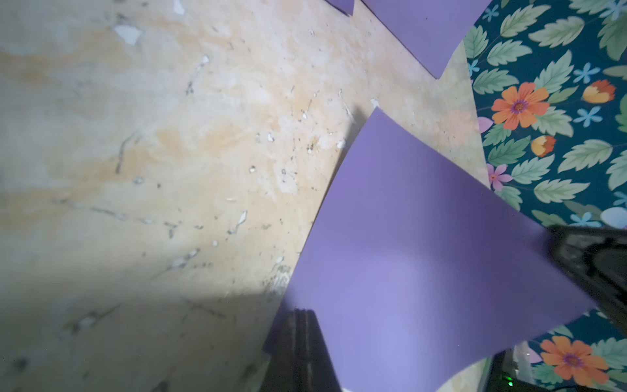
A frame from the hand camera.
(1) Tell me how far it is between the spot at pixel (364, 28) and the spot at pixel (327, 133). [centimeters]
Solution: 11.8 centimeters.
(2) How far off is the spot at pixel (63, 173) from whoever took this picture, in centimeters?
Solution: 6.0 centimeters.
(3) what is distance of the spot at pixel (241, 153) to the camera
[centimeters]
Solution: 9.5 centimeters.
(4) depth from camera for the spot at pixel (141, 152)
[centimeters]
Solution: 7.2 centimeters.
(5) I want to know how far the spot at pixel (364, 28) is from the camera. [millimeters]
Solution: 186 millimeters.
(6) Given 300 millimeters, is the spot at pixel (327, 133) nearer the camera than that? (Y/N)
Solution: Y.
